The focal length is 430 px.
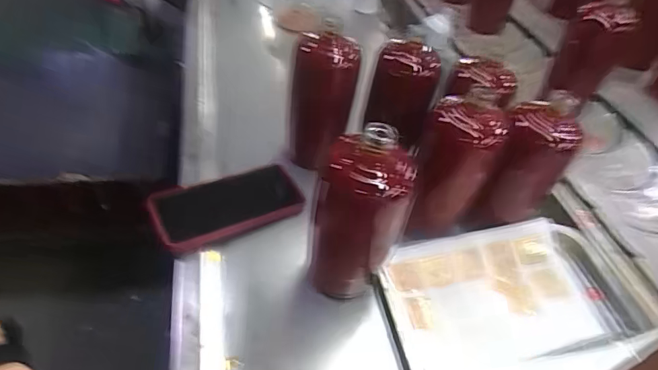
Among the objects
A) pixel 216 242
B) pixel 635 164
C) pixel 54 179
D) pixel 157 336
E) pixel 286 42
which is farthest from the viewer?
pixel 157 336

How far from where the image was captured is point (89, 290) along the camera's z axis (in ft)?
3.729

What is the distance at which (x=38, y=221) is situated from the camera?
1.099m

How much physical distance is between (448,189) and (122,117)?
1083 mm

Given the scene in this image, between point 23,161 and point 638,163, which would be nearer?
point 638,163

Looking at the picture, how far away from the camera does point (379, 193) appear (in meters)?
0.345

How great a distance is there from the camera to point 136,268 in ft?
3.841

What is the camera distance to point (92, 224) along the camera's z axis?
44.77 inches

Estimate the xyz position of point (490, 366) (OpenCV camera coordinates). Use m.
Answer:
(0.157, 0.176, 0.416)

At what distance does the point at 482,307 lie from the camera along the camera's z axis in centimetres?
45.5

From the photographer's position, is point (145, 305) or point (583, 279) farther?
point (145, 305)

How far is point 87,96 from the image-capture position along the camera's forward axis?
129.2cm

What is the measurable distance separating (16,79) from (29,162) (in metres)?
0.349

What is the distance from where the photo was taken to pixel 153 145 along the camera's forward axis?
122.1cm

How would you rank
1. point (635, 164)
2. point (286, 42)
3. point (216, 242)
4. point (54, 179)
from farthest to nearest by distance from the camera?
point (54, 179) > point (286, 42) > point (635, 164) > point (216, 242)

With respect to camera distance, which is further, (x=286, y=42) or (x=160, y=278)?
(x=160, y=278)

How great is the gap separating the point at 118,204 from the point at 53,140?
0.263 meters

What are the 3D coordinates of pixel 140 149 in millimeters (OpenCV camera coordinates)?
(-531, -100, 1211)

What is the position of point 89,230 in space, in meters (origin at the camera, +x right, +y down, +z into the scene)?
(-0.635, 0.120, 1.138)

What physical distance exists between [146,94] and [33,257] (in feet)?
1.771

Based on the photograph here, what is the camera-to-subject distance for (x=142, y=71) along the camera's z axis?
134.9cm

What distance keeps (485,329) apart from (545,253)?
12.3cm

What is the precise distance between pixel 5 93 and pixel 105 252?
0.546m
